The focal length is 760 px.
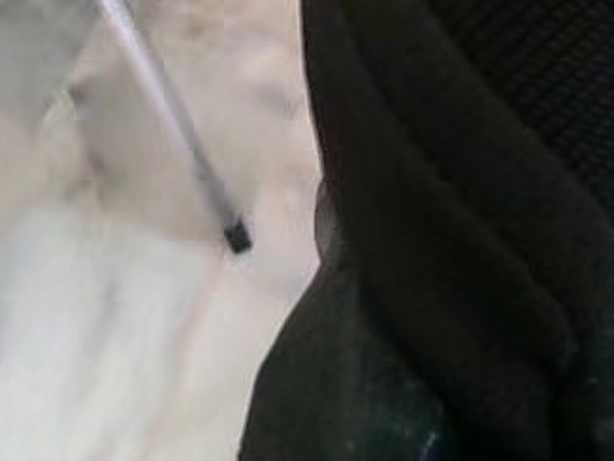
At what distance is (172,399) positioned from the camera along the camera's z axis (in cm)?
80.2

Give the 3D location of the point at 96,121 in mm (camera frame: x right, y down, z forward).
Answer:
(-256, -135, 952)

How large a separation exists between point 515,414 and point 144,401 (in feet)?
2.584

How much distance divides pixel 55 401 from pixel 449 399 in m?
0.831

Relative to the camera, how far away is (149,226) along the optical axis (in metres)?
0.879

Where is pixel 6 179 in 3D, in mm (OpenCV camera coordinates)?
(-355, -62, 942)

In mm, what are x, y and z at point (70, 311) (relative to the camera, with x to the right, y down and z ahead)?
(-253, 86, 862)

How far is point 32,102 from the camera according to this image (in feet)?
3.225

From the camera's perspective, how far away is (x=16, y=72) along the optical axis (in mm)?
1012

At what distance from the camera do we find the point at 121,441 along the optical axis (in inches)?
31.45

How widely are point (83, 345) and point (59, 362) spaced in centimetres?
2.9

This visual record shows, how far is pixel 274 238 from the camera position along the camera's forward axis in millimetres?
844

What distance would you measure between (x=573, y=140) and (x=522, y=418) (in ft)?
0.071

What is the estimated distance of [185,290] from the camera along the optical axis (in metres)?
0.842

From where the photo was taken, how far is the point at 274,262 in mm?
834

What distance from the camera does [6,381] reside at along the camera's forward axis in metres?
0.851
